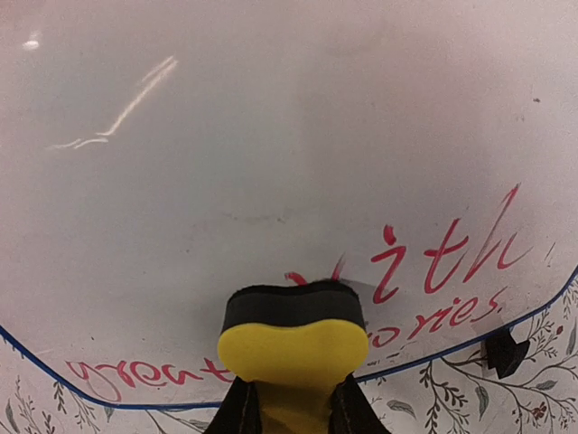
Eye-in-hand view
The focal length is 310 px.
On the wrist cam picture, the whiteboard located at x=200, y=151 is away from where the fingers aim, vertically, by 7 centimeters up.
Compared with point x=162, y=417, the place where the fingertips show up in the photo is higher.
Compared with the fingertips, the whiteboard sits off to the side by 2 centimeters left.
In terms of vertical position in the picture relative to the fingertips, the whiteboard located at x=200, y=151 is further up.
